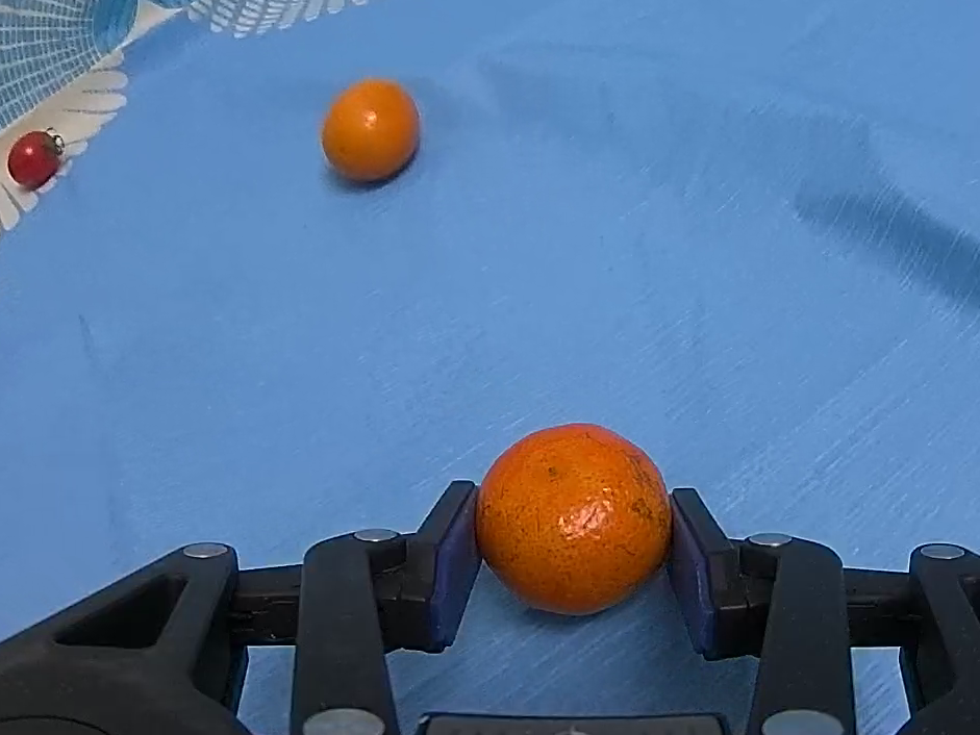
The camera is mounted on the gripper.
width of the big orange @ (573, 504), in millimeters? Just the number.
33
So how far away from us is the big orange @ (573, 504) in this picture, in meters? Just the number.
0.12
